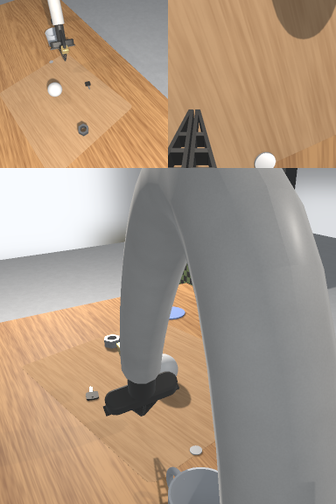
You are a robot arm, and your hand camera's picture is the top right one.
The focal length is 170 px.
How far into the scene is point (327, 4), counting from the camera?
That's 16.3 cm.
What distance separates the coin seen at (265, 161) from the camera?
It's about 18.0 cm away.
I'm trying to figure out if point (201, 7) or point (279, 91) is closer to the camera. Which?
Point (201, 7) is closest.
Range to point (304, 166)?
20.2 cm or so.
